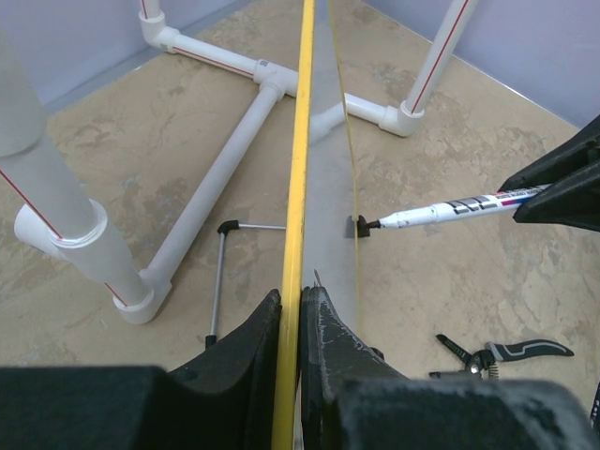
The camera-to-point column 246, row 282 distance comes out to 431mm.
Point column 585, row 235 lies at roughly 527mm from the camera.
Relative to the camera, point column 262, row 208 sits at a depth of 480mm.
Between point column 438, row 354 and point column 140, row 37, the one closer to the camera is point column 438, row 354.
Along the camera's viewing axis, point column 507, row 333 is 440mm out.
